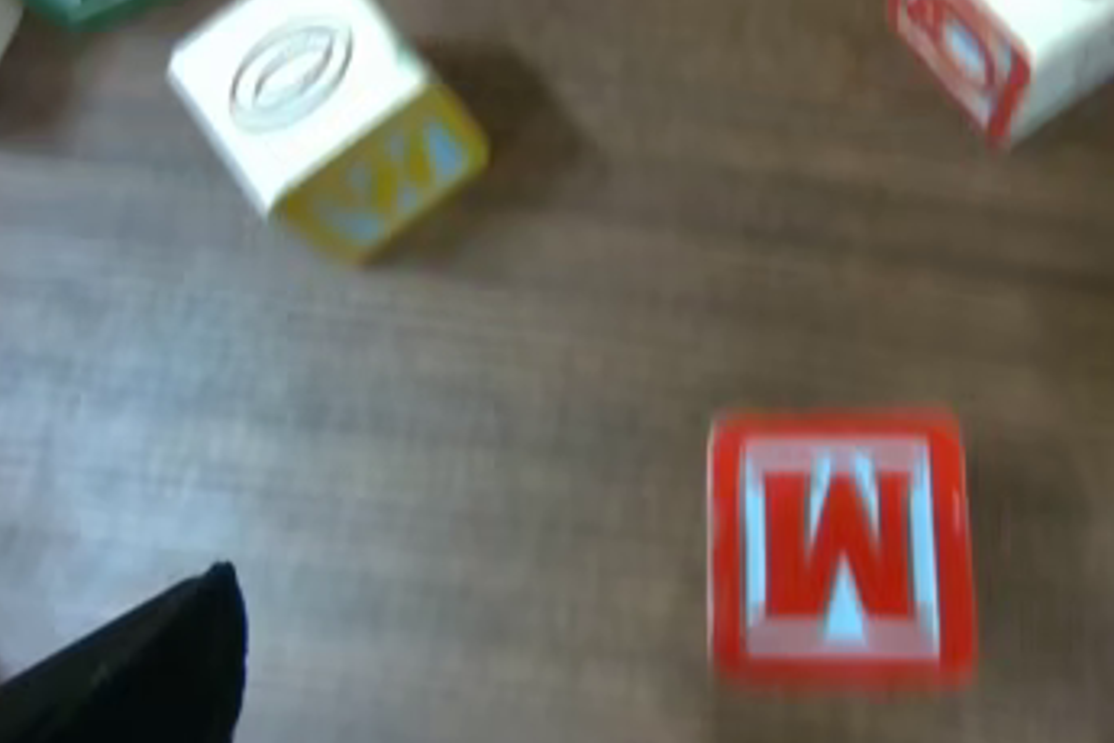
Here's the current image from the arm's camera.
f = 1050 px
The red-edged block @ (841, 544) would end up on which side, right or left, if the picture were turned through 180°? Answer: Left
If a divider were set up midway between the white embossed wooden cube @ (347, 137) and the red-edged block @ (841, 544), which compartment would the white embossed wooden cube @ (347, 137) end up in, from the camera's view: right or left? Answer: Left
